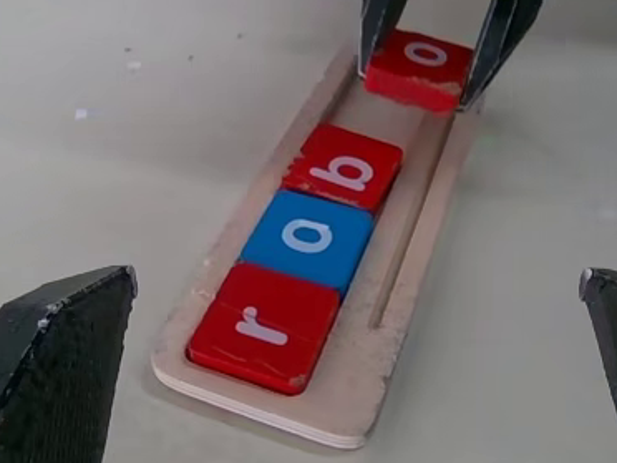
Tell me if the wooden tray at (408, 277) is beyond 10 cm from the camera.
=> yes
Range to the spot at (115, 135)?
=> 23.3 cm
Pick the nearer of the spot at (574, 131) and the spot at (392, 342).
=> the spot at (392, 342)
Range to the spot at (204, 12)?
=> 29.1 cm
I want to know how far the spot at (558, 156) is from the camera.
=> 22.8 cm
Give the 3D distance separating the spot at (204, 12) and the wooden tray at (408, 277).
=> 17.0 cm
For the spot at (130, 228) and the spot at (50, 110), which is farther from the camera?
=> the spot at (50, 110)
